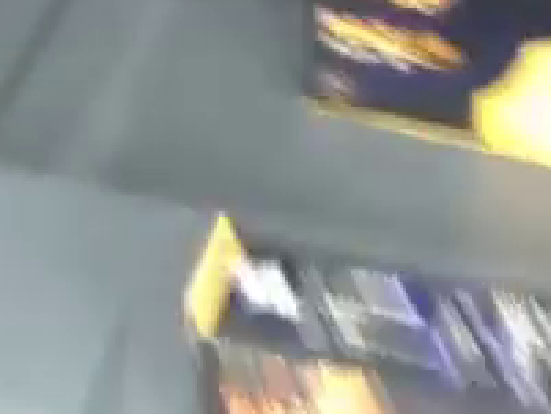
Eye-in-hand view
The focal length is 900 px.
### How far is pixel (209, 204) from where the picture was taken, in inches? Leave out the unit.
17.1

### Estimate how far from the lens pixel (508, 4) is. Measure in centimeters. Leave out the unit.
38.4

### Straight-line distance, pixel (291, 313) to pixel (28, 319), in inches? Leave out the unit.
6.6

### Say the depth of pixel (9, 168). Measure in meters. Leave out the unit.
0.451

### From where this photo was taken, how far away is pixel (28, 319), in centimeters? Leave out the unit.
39.8

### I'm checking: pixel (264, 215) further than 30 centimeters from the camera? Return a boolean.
true

